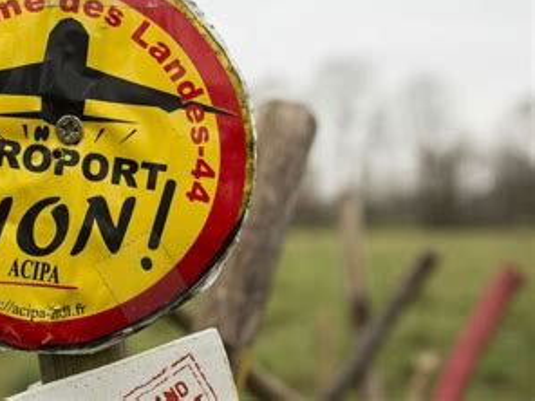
Input: Tell me how far into the scene the wooden stake seen at (262,228) sits, measured from the camera. Give it in m. Return JSON.
Output: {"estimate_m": 1.32}
